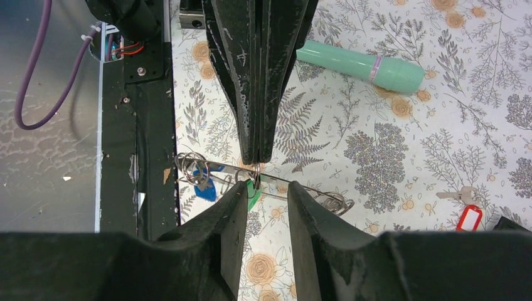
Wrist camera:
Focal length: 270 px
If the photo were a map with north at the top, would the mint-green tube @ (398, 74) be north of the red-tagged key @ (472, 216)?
yes
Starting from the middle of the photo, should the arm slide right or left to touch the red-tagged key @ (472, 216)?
right
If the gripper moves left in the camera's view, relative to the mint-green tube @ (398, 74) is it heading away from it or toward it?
away from it
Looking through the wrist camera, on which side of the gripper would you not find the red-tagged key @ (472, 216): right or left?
left
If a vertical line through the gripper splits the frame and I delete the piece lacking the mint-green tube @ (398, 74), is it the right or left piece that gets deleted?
left
